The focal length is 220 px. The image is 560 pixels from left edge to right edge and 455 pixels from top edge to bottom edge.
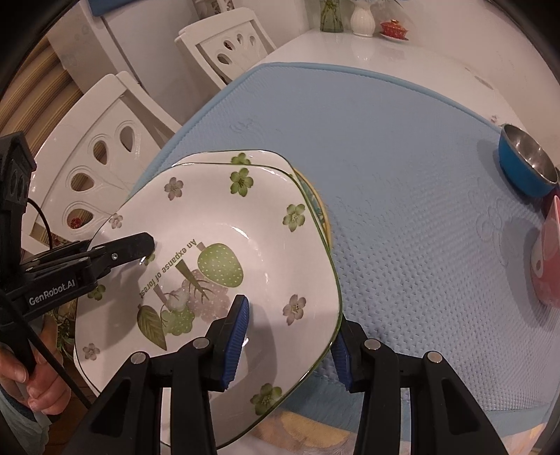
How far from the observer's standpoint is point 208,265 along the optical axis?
0.482ft

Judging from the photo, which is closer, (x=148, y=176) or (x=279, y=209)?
(x=279, y=209)

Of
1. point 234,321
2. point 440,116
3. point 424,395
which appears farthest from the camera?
point 440,116

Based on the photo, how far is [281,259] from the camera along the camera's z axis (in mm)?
133

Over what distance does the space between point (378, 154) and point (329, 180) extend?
0.230ft

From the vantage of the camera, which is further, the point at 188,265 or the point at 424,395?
the point at 188,265

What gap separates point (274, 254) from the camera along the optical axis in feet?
0.45

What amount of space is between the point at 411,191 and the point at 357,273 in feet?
0.34

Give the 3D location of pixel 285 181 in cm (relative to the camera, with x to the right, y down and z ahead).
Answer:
(0.2, -4.2, 13.4)

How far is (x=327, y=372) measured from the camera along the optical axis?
136 millimetres

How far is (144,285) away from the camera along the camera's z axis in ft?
0.47

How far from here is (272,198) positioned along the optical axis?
0.14 metres

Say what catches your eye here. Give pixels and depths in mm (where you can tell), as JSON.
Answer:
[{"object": "pink cup", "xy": [546, 265]}, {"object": "blue textured mat", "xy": [385, 139], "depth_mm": 209}, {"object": "yellow-rimmed plate", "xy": [320, 209]}]

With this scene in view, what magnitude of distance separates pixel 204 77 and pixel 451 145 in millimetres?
509

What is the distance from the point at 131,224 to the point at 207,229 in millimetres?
72

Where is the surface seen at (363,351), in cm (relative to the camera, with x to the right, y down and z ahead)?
(3.2, 4.0, 7.2)

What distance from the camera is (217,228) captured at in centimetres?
15.6

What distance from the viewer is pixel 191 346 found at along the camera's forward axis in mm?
73
